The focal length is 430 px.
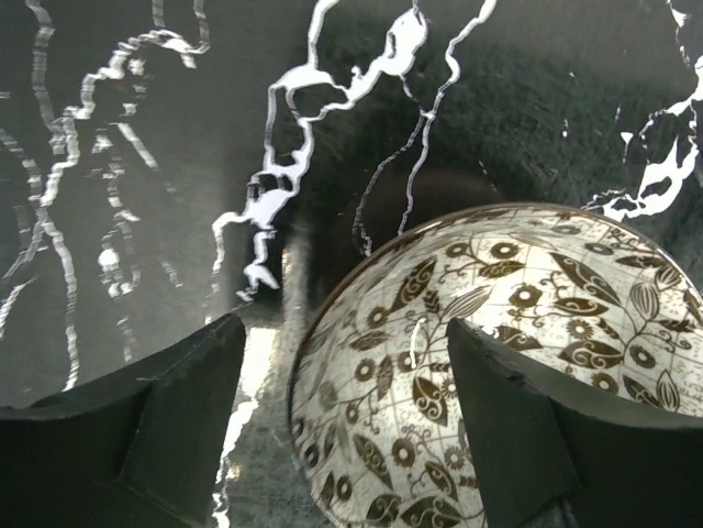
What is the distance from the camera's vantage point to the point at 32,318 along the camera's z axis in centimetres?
16.7

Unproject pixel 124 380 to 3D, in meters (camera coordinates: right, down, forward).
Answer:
(-0.046, 0.022, 0.085)

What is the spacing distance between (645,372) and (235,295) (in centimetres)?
14.1

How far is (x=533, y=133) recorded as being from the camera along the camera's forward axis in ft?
0.489

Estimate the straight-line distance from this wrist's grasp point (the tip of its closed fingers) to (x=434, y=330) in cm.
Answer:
3.4

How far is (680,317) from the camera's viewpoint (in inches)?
4.41

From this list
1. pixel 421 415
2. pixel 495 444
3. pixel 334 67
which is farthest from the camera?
pixel 421 415

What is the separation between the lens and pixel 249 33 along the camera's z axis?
0.455 feet

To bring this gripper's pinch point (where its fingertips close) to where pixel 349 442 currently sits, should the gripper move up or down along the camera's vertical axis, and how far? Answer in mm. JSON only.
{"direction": "down", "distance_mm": 39}

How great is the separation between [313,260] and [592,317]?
99mm

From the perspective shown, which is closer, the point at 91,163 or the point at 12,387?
the point at 91,163

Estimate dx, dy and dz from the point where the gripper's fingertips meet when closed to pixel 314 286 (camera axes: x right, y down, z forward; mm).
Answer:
(-13, -12, 15)

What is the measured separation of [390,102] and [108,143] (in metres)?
0.099

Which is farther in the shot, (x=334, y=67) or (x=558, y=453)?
(x=334, y=67)

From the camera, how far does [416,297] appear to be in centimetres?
15.2

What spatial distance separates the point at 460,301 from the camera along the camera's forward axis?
0.510 ft

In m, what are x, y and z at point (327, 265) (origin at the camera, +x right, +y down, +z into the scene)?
(-0.010, -0.001, 0.162)

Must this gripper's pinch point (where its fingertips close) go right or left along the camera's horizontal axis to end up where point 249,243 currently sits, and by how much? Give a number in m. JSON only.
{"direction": "left", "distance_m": 0.036}

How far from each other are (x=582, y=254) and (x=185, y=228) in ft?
0.437

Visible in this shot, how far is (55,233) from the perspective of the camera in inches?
6.20

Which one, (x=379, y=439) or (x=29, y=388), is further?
(x=29, y=388)

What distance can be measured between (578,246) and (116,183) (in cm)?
15.3

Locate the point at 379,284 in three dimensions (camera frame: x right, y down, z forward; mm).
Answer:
(9, 5, 139)

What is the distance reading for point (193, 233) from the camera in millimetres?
158

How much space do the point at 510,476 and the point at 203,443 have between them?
73mm

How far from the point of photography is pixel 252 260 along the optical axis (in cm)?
16.1

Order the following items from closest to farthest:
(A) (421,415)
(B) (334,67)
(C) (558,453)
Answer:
1. (C) (558,453)
2. (B) (334,67)
3. (A) (421,415)
